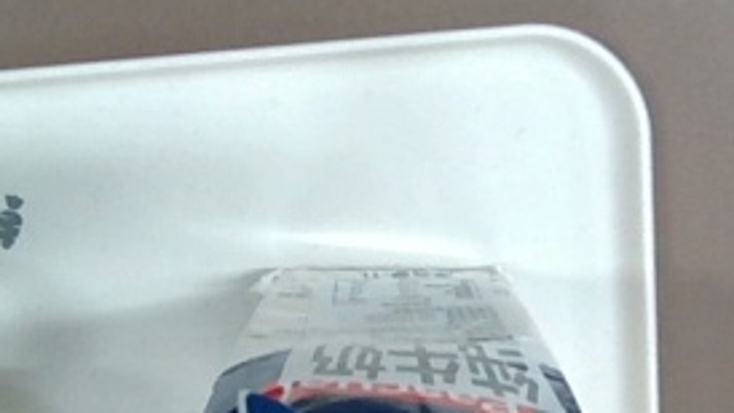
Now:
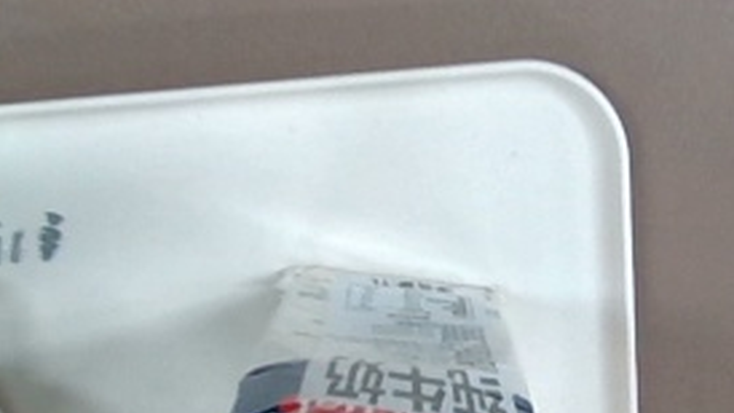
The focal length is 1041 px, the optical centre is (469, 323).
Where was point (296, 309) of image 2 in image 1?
[276, 309]
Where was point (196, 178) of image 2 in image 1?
[169, 156]
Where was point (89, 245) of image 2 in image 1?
[54, 230]
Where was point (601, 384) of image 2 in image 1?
[618, 386]
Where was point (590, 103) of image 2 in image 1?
[606, 72]
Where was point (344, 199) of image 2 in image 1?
[332, 180]
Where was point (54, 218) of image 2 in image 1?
[15, 201]
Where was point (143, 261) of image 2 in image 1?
[112, 248]
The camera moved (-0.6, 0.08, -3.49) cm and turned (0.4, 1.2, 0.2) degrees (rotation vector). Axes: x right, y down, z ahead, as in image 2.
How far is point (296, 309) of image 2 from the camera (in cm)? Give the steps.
Same point in image 1: (276, 309)
Lens distortion: small
Without the rotation = (276, 309) rotated by (-0.4, -1.2, -0.2) degrees = (253, 317)
Disparity in x = 253 - 296 = -43 px
Pixels from centre = 253 - 469 = -216 px
Depth = (focal length · move right - pixels from centre · move ahead) / disparity = (1041 · (-0.6) - (-216) · (-3.49)) / (-43) = (-624.6 - 753.84) / (-43) = -1378.44 / (-43) = 32.1 cm
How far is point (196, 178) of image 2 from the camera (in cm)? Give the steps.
Same point in image 1: (169, 156)
Lens distortion: small
Without the rotation = (169, 156) rotated by (-0.4, -1.2, -0.2) degrees = (145, 164)
Disparity in x = 145 - 196 = -51 px
Pixels from centre = 145 - 469 = -324 px
Depth = (focal length · move right - pixels from centre · move ahead) / disparity = (1041 · (-0.6) - (-324) · (-3.49)) / (-51) = (-624.6 - 1130.76) / (-51) = -1755.36 / (-51) = 34.4 cm
